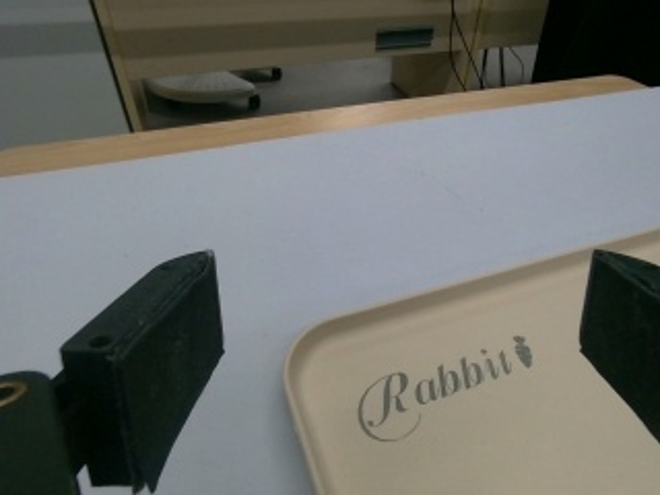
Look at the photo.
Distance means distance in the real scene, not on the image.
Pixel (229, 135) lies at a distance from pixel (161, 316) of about 0.414 meters.
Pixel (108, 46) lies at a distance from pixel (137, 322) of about 1.380 meters.
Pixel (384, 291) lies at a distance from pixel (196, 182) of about 0.186 meters.
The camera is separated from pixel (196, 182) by 0.366 meters.
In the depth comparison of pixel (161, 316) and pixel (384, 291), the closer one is pixel (161, 316).
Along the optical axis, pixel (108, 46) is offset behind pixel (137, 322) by 1.140 meters.
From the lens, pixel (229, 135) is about 0.463 meters away.
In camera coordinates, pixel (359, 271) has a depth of 0.286 meters.
